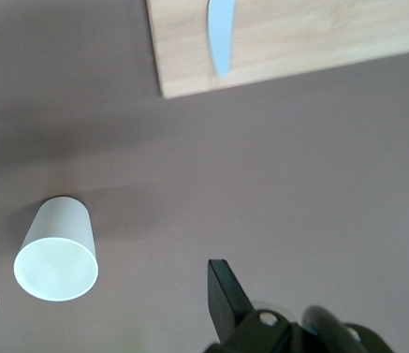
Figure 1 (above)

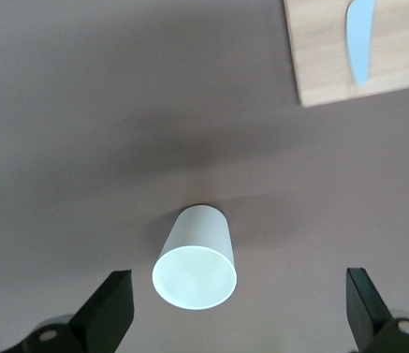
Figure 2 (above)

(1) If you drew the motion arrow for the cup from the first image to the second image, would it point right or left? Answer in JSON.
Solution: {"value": "right"}
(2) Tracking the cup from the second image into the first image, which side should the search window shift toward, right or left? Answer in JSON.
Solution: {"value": "left"}
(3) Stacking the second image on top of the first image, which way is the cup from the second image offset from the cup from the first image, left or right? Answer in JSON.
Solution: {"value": "right"}
